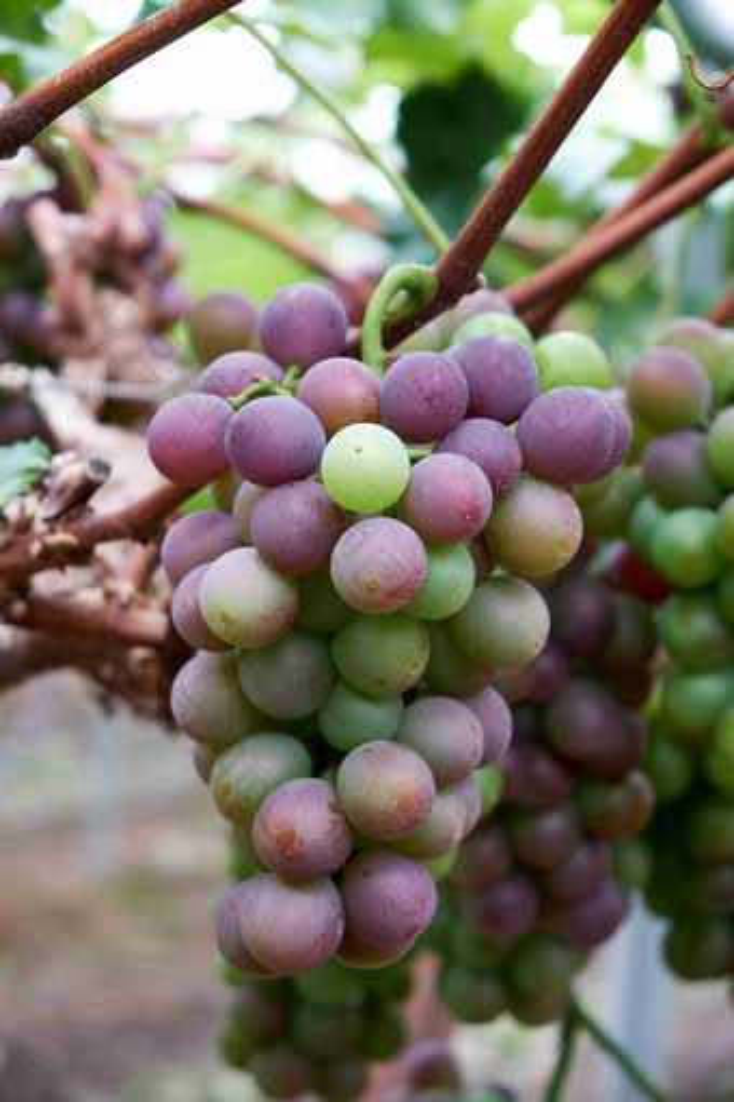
Q: Depth order question: does the thin twig at pixel (355, 137) come after the spot at pixel (495, 387) going away from the camera?
A: yes
Q: Am I right that the spot at pixel (663, 396) is closer to the camera than the purple grape at pixel (290, 923), or not?
A: no
Q: Find the distance between the green grape at pixel (381, 653) and the camera.
A: 14.5 inches.
Q: Compute the depth of the grape bunch hanging at pixel (363, 601) in camera coordinates.
A: Depth: 13.8 inches.
Q: How much distance separates the camera from the spot at pixel (452, 571)?
A: Estimated at 14.4 inches.
Q: How much distance separates the camera from the spot at pixel (210, 424)?
A: Roughly 14.8 inches.
Q: Give me the direct distance from the grape bunch hanging at pixel (363, 601) to the thin twig at pixel (355, 137).
A: Roughly 6.7 inches in a straight line.
